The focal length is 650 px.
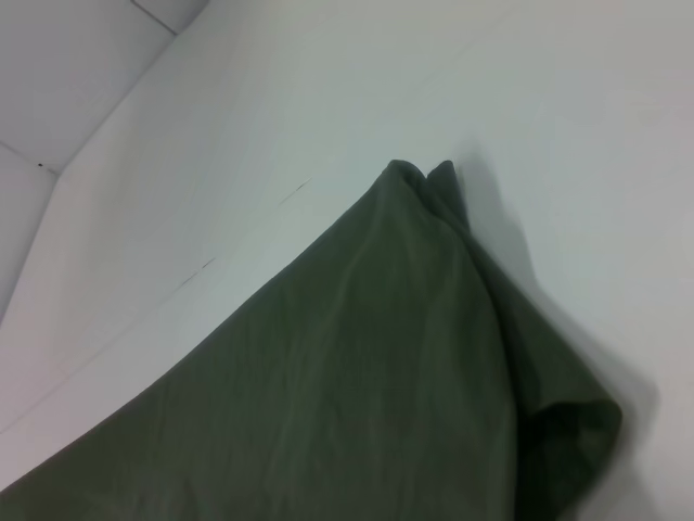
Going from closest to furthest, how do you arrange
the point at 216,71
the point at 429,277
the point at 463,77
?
the point at 429,277, the point at 463,77, the point at 216,71

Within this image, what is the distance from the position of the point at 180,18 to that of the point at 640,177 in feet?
2.965

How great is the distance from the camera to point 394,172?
0.383 m

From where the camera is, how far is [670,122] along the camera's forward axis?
265 mm

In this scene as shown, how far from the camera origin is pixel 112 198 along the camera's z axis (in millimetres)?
880

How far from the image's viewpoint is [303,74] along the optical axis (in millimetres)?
579

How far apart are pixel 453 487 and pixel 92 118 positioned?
107.4 centimetres

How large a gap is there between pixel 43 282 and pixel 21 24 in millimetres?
406

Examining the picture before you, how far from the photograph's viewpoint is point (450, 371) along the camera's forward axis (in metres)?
0.276

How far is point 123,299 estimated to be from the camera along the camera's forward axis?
65.6 centimetres

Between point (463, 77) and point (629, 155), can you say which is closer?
point (629, 155)

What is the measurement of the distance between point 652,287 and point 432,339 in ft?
0.311

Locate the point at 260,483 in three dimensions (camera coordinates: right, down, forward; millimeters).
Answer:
(-48, 113, 340)

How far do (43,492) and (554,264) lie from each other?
47.8cm

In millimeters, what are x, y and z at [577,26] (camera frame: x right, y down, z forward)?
(113, -119, 334)

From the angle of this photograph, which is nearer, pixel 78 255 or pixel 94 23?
pixel 78 255

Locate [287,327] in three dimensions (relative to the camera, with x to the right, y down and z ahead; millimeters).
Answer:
(-39, 38, 397)

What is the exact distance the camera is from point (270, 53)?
2.208 ft

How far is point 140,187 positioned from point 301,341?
503 millimetres

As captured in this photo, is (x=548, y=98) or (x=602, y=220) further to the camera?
(x=548, y=98)

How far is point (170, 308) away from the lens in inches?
21.81

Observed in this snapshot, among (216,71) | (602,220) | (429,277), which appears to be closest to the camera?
(602,220)

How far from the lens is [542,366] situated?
249 millimetres
